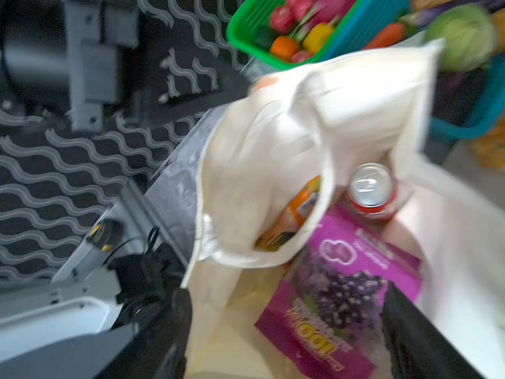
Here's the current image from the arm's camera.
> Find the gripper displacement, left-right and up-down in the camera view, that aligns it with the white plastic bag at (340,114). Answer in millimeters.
right 48 mm, then up 18 mm
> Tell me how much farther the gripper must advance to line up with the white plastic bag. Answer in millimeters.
152 mm
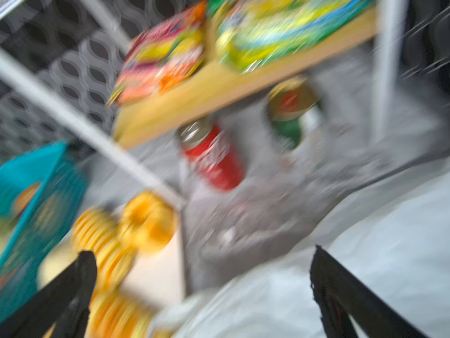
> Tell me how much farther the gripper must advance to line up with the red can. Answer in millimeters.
170 mm
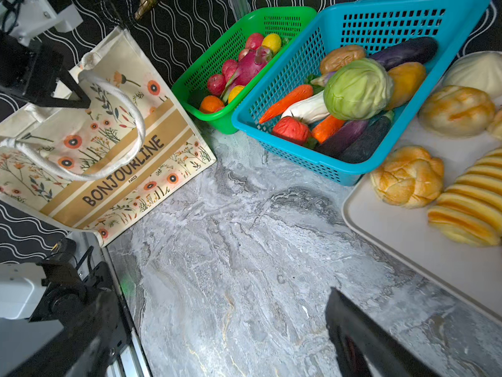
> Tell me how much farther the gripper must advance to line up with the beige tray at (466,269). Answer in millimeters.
116 mm
